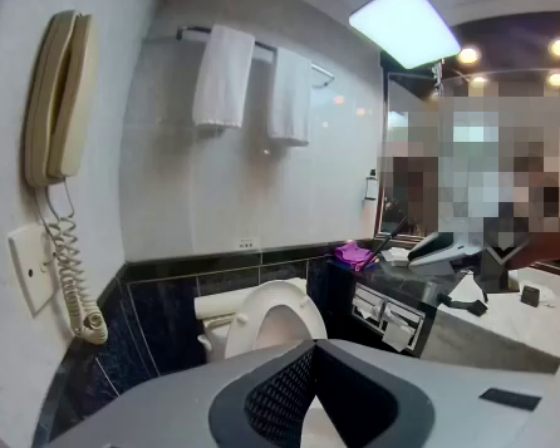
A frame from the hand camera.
camera to the seat @ (250, 318) distance pls 50.8 cm
Work out how far the surface at (406, 85) is from the camera's viewpoint. 95.2 cm
Which one is more distant from the lens: the surface at (258, 290) or the surface at (212, 262)? the surface at (212, 262)
How much distance separates the camera from the surface at (300, 160)? 75.4 cm
